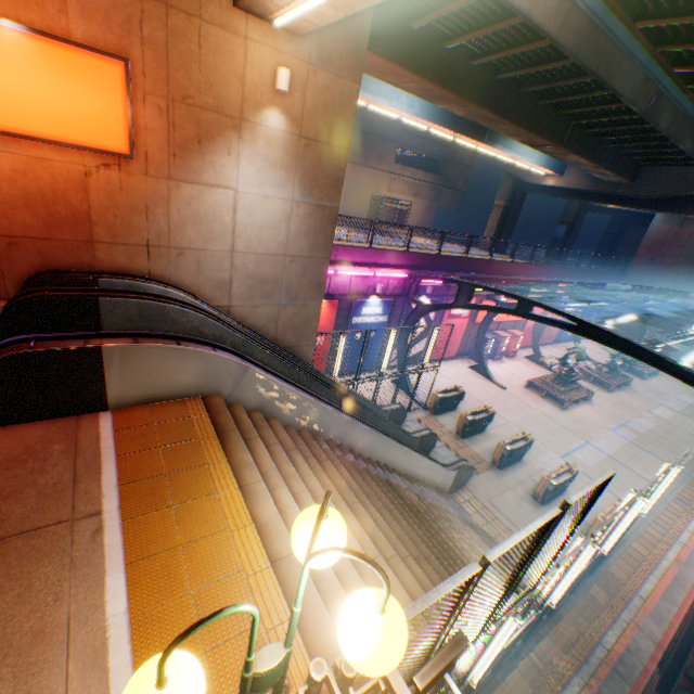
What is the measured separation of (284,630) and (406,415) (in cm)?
1381

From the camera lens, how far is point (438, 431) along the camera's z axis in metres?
16.7

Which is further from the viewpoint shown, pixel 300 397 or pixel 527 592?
pixel 300 397

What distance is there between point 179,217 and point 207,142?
5.83 feet

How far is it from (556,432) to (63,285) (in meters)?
21.5

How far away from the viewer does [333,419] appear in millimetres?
7578

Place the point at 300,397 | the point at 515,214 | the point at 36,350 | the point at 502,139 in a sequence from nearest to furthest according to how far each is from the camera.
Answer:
the point at 36,350 < the point at 300,397 < the point at 502,139 < the point at 515,214

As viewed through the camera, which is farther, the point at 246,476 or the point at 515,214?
the point at 515,214

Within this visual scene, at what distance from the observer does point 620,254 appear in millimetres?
51594

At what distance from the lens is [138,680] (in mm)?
1201

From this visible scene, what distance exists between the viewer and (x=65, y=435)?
4352 mm

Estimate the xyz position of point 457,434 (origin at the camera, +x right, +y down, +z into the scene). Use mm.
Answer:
(5313, 4214, 16750)

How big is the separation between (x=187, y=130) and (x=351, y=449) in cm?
804

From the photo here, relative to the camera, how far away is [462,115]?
1730cm

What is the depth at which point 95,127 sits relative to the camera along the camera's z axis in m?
6.56

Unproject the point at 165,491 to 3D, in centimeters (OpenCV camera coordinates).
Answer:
(-205, 163, 391)

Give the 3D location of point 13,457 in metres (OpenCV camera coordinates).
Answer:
(-3.78, 1.25, 3.94)

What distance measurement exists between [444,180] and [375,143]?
11603 millimetres

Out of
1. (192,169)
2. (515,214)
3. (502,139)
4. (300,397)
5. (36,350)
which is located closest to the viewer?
(36,350)

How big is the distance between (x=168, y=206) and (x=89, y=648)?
312 inches

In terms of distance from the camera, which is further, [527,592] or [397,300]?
[397,300]

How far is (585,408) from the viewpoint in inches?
867

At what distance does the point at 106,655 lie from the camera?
2.60 meters
